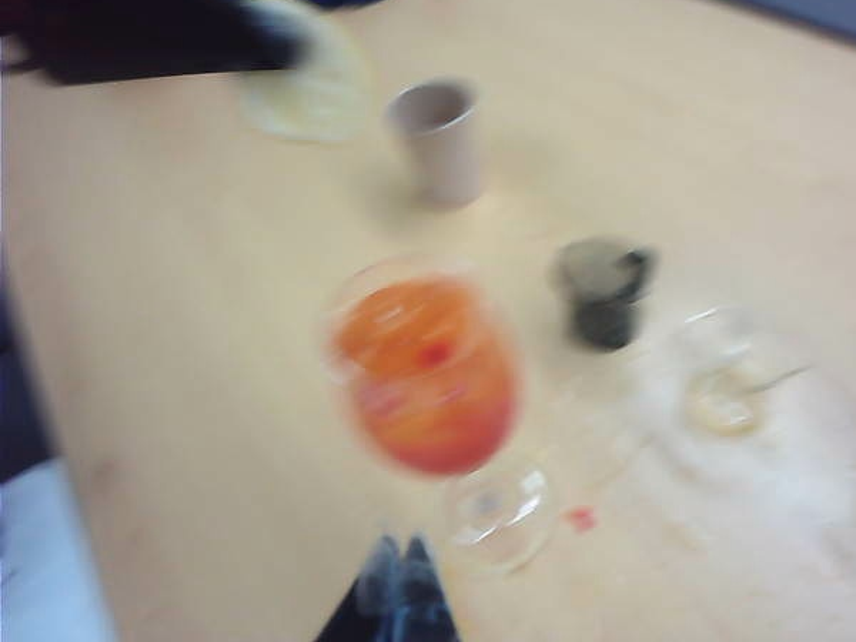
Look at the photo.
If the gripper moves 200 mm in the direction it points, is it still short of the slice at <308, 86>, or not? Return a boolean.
false
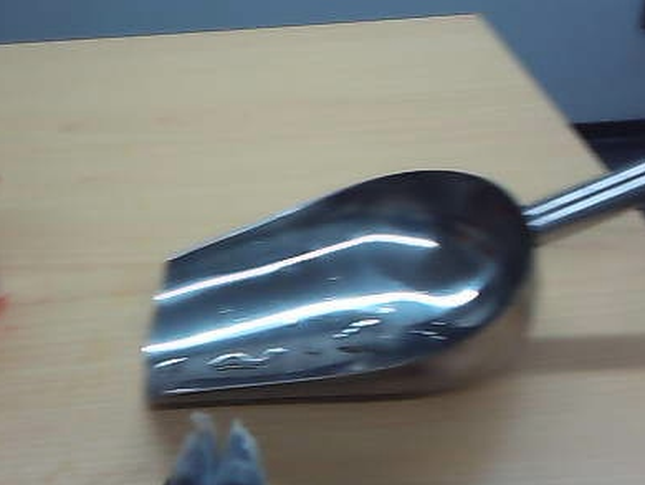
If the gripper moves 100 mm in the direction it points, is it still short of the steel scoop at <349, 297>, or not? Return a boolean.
true
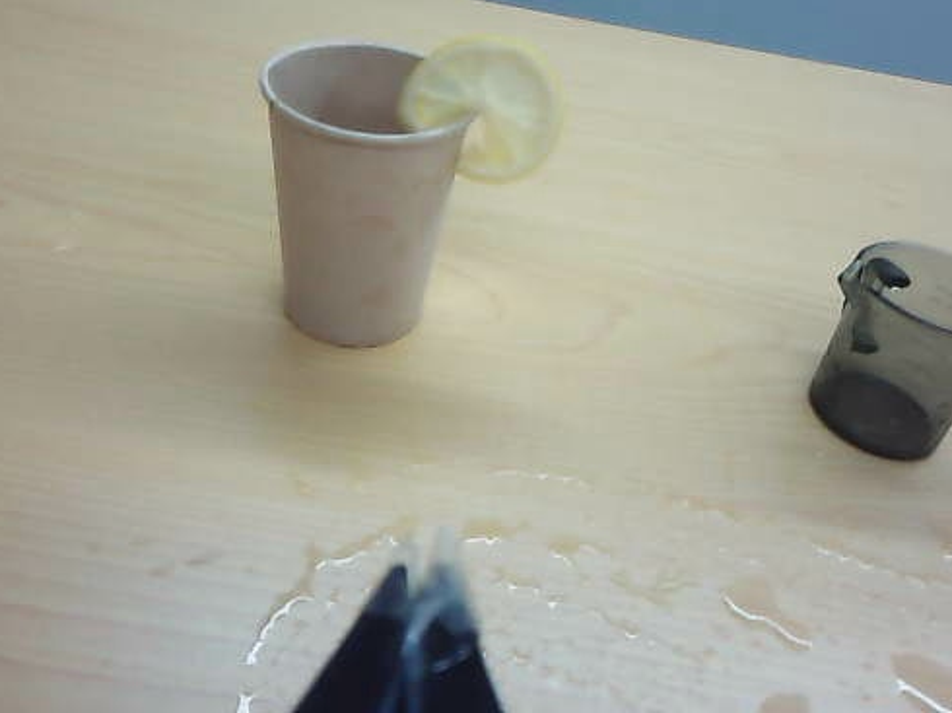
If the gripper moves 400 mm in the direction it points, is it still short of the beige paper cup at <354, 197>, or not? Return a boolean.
false
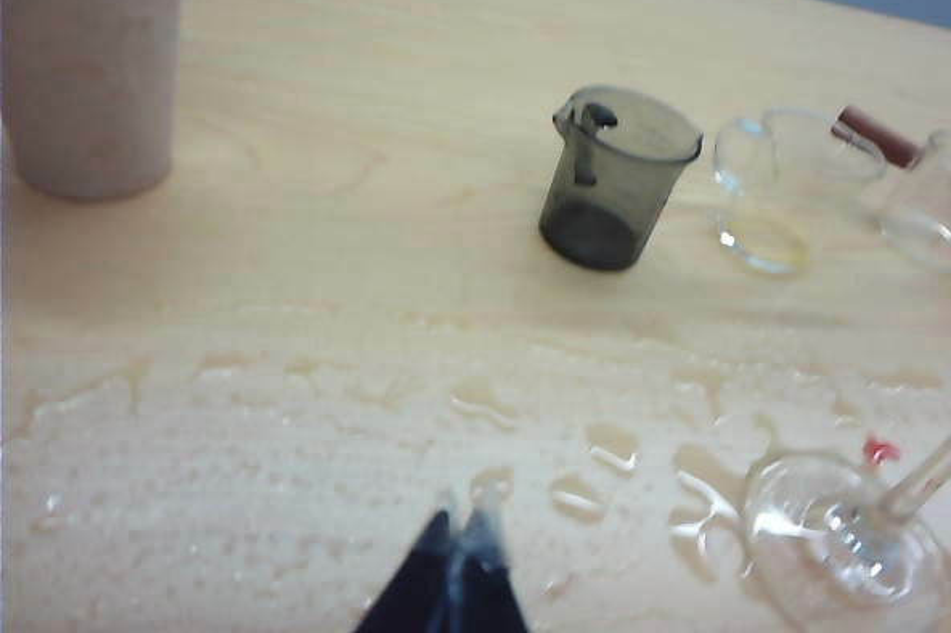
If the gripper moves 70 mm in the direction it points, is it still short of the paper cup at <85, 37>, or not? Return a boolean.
true
